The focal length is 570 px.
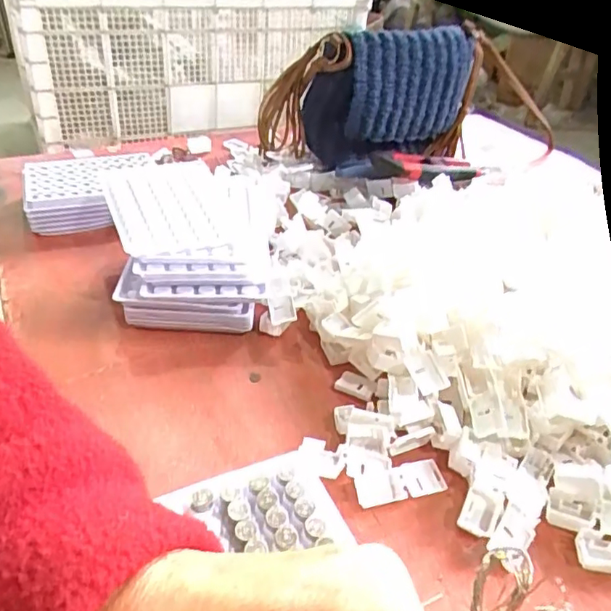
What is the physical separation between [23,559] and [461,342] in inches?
11.54

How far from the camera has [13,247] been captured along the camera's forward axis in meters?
0.507

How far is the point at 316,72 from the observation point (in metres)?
0.602

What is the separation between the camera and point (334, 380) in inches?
15.44

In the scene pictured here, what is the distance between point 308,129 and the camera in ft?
2.184

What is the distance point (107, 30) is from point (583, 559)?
140.0 cm

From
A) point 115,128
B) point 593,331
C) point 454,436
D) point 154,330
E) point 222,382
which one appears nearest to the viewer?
point 454,436

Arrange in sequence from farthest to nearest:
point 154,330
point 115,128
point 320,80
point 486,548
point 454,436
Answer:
point 115,128 → point 320,80 → point 154,330 → point 454,436 → point 486,548

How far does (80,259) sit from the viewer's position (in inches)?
19.23

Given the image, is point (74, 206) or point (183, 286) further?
point (74, 206)

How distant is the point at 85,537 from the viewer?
141mm

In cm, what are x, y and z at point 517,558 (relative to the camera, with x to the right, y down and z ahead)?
(11.3, 13.5, 30.2)

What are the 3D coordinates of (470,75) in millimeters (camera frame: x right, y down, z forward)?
(187, -260, 642)

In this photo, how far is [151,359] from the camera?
400 mm

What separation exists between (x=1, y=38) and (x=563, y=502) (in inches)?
106.26

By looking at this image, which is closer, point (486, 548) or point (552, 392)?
point (486, 548)

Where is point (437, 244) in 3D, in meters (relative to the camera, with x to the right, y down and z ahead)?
(0.113, -0.052, 0.485)

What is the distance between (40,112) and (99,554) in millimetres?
1605

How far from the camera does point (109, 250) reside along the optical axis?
50.0cm

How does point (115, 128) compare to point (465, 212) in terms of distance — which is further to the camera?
point (115, 128)

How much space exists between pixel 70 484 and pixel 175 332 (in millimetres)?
270

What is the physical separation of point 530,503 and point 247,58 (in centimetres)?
186.4

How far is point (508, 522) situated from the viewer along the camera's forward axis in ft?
1.022
